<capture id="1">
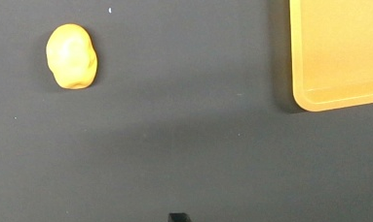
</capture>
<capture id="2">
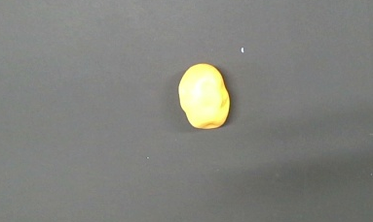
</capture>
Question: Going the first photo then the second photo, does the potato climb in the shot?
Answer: No.

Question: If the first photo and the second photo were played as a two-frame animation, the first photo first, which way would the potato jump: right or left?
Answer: Right.

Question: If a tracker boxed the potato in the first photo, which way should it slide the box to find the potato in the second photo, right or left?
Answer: Right.

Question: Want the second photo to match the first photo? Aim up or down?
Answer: Down.

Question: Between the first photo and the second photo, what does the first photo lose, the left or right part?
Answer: Left.

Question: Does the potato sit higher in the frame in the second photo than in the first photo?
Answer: No.

